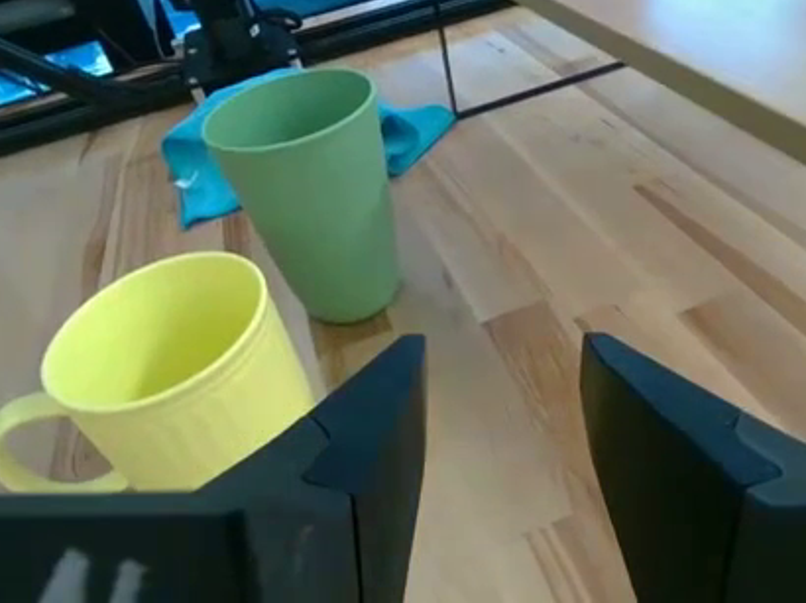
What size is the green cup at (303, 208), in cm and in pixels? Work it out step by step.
True size ≈ 13.6 cm
Edges: (284, 73), (319, 318)
Apparent size = √((319 - 284)² + (318 - 73)²) = 247 px
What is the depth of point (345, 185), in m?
0.30
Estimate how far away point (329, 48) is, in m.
0.73
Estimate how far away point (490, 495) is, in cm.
26.7
